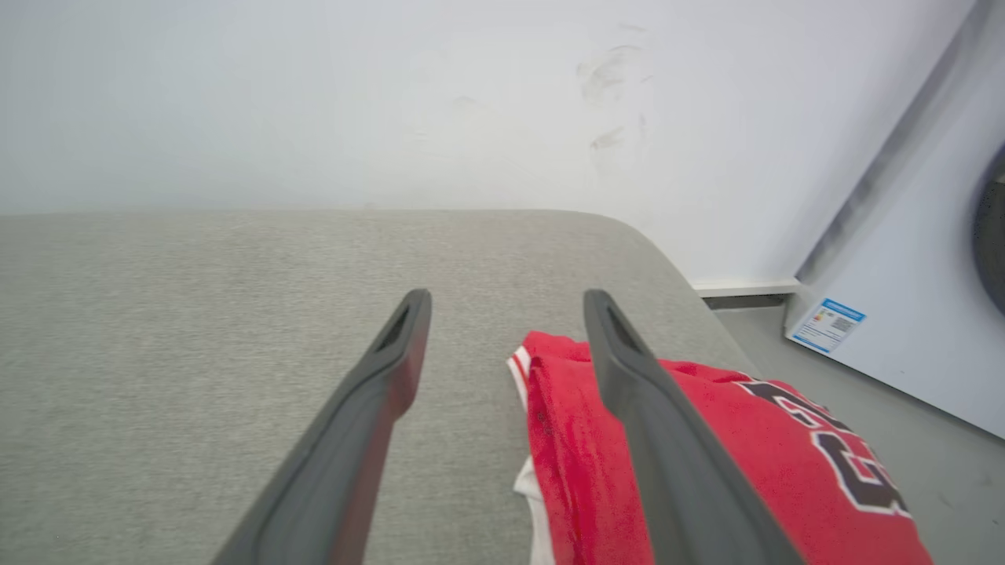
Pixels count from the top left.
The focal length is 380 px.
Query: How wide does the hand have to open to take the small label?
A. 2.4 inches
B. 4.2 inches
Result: B
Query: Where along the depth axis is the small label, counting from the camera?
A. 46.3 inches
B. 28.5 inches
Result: B
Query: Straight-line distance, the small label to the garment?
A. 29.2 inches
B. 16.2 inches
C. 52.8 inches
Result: A
